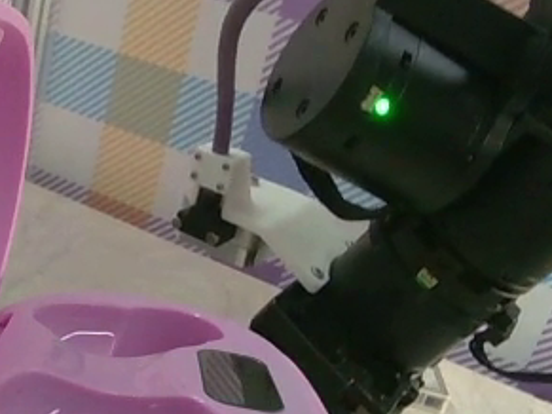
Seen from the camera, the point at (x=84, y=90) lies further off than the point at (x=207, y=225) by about 562 mm.
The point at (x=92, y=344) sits 91 mm from the camera.
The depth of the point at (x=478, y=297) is 285 mm.
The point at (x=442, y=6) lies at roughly 236 mm from the camera.
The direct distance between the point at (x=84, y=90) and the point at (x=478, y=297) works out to 697 mm.
